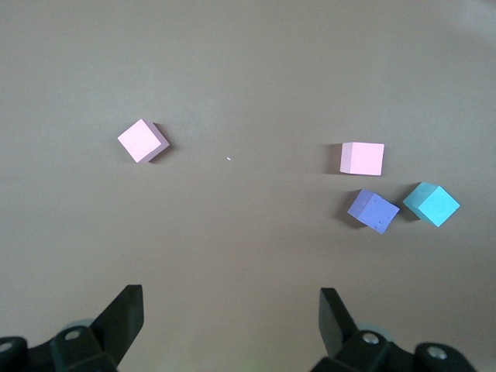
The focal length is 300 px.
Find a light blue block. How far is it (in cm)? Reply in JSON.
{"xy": [429, 201], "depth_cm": 57.7}
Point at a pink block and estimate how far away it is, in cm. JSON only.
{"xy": [142, 139], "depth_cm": 57.1}
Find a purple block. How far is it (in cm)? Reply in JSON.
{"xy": [369, 208], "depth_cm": 57.7}
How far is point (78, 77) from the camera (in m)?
0.61
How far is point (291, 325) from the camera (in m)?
0.68
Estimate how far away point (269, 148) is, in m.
0.63
